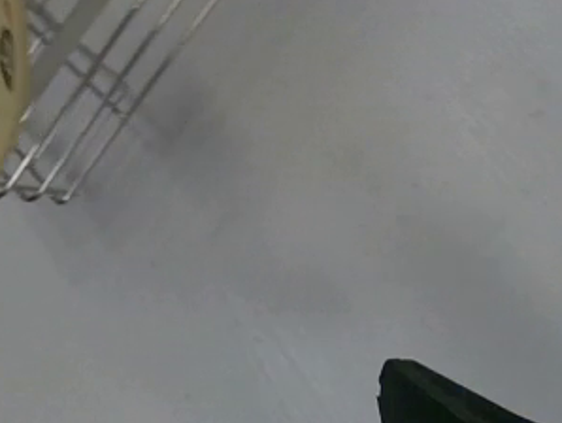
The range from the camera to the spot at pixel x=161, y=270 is 40.2 centimeters.
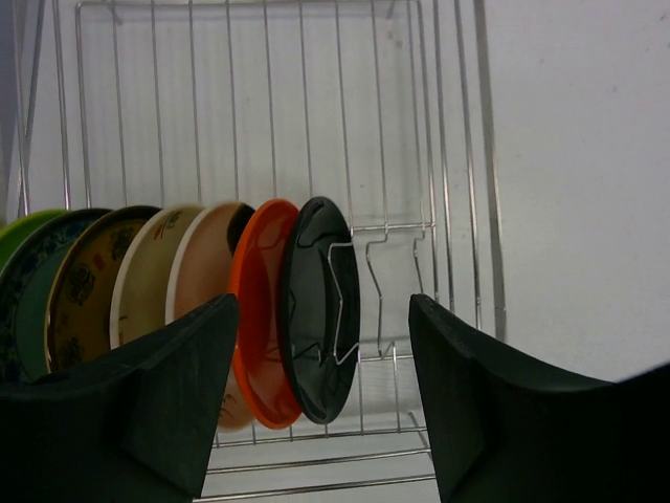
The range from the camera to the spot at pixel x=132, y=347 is 9.4 centimeters.
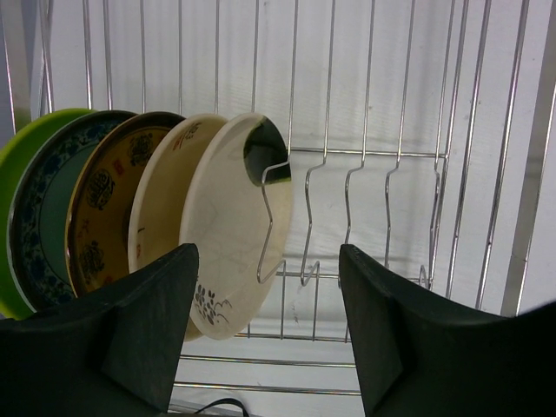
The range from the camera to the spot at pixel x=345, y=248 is 13.5 centimeters.
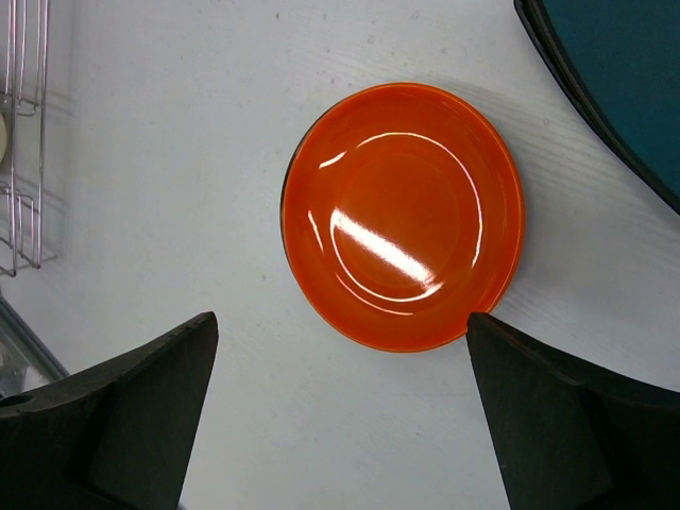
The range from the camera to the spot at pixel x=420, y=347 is 23.7 centimeters.
